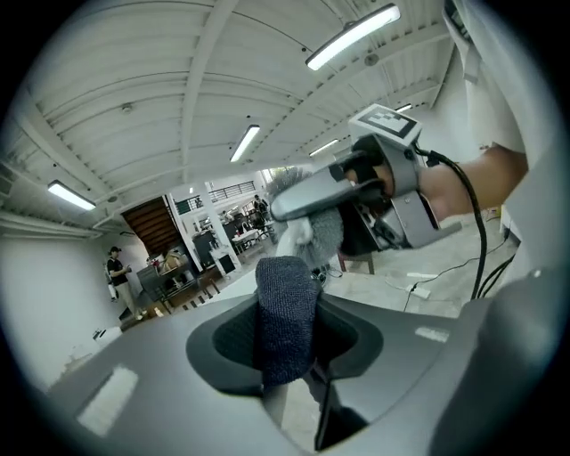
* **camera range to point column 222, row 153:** 9.3 feet
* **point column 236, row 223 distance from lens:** 12.5 feet
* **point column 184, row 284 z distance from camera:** 8.6 feet
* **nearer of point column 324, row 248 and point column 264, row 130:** point column 324, row 248
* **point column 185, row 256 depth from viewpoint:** 10.3 feet
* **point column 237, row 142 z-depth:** 8.7 feet
